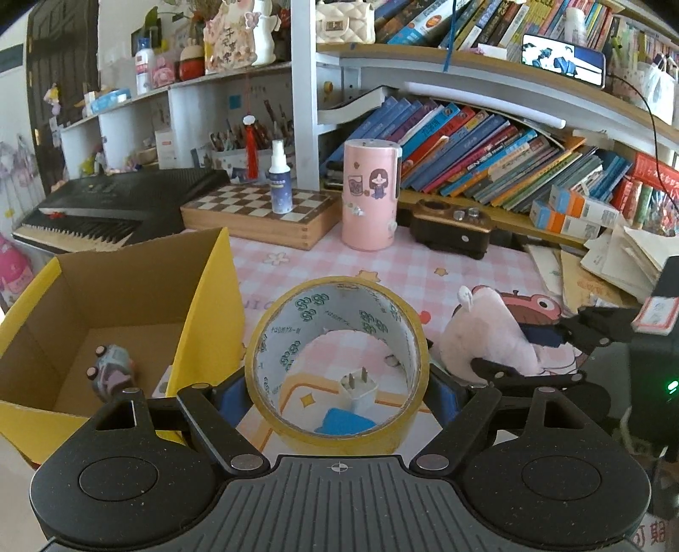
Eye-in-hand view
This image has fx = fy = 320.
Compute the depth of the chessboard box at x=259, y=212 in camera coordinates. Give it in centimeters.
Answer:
49.8 centimeters
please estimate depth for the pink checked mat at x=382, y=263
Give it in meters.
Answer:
0.460 meters
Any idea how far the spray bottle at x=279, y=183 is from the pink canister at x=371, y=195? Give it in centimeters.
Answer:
14.3 centimeters
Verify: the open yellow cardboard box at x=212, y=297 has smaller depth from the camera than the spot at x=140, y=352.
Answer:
Yep
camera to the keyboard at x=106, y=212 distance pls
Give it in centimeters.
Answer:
60.6 centimeters
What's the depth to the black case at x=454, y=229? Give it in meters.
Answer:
0.464 meters
